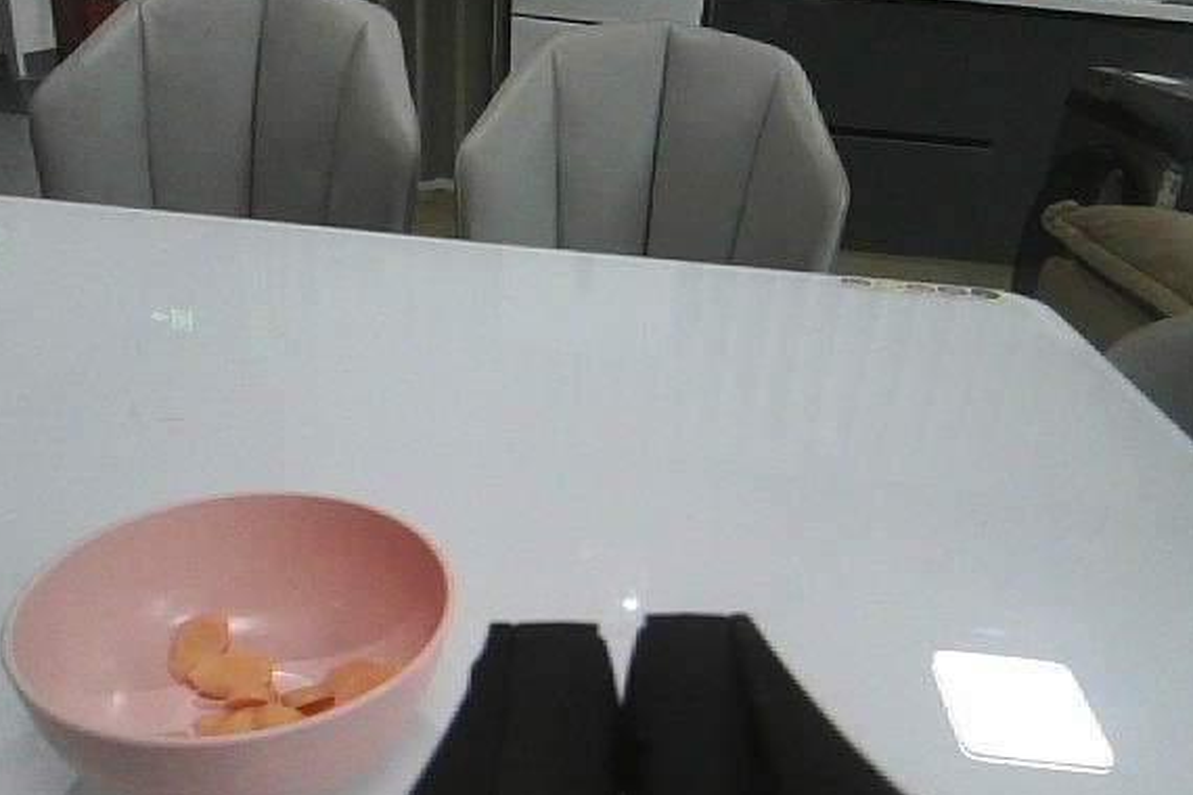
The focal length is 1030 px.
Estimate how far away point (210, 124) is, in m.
1.322
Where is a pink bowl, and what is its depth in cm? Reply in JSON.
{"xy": [321, 580], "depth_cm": 39.4}
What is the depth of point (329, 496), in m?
0.398
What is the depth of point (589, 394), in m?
0.644
